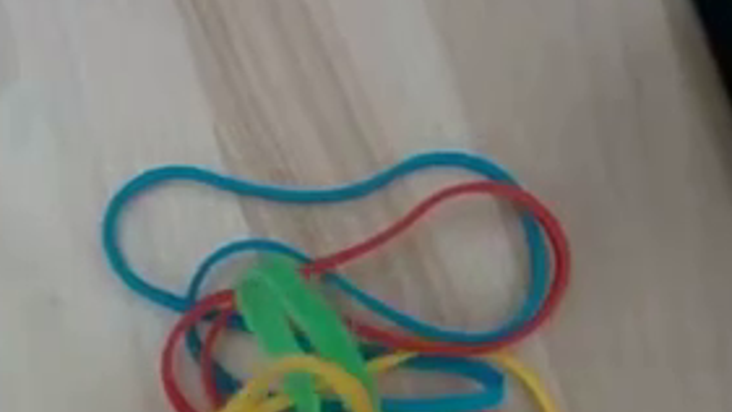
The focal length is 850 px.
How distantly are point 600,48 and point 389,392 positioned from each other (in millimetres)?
77

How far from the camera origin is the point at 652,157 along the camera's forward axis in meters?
0.17

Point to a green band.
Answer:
(290, 322)

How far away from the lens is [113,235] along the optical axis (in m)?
0.16

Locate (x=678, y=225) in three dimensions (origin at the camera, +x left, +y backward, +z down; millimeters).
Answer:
(-58, -166, 4)

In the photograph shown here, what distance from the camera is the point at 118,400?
152mm

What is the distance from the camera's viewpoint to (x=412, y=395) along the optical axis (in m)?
0.15

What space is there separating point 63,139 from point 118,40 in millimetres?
22

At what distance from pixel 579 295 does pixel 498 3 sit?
58mm

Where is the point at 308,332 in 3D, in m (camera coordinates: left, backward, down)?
(0.011, -0.151, 0.023)

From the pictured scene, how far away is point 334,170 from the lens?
163 millimetres

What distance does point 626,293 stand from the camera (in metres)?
0.16

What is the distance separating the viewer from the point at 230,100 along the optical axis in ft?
0.54

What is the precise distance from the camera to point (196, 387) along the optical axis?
0.15 metres

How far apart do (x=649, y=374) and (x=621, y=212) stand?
0.100 feet
